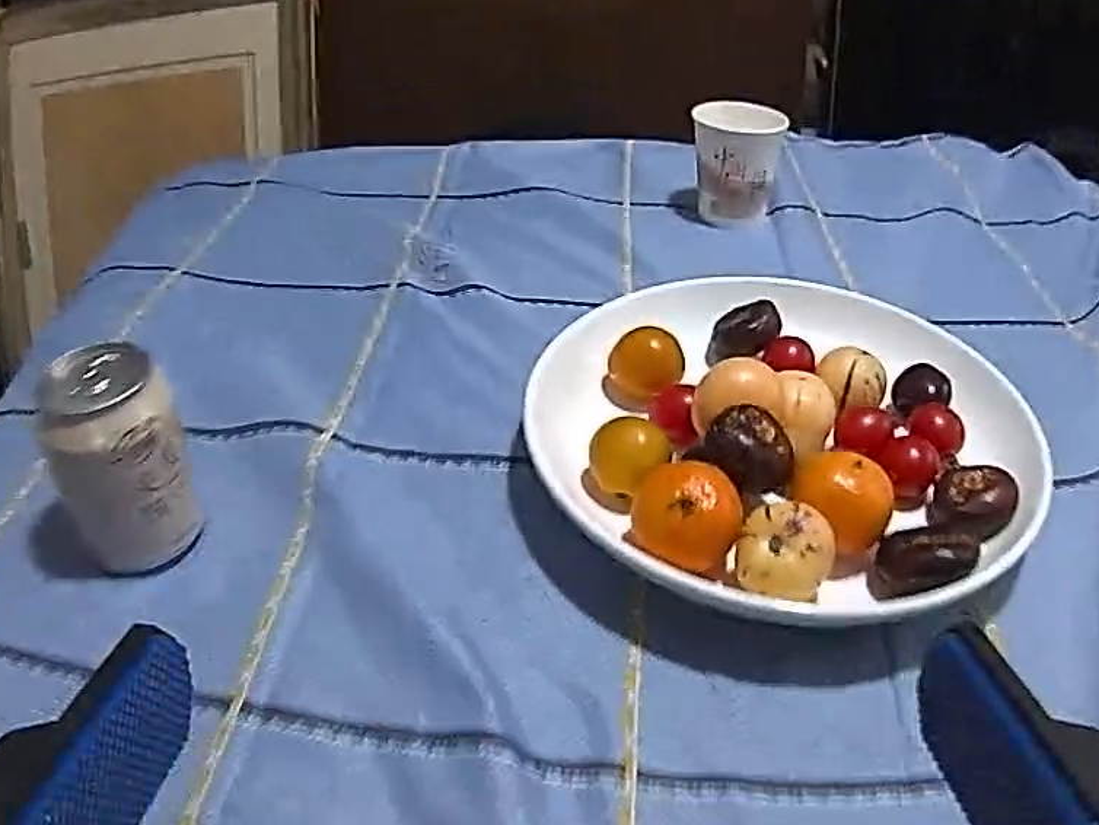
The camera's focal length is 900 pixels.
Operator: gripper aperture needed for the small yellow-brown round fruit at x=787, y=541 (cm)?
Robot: My estimate is 4 cm.
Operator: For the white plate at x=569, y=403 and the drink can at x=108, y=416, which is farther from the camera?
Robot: I'd go with the white plate.
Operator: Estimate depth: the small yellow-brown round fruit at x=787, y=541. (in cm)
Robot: Its depth is about 33 cm.
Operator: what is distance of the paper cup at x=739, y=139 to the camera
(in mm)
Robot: It's about 622 mm away.
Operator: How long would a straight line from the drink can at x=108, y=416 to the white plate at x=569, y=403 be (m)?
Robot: Looks like 0.22 m.
